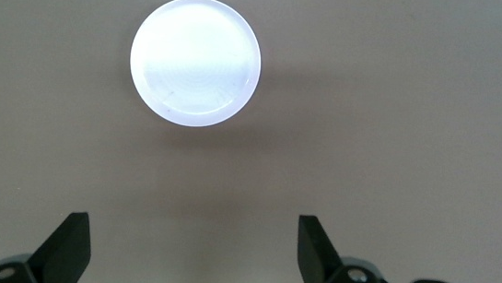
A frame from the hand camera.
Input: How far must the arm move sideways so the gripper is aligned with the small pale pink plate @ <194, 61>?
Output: left 2.3cm
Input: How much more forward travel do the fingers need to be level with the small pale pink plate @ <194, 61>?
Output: ~35.6cm
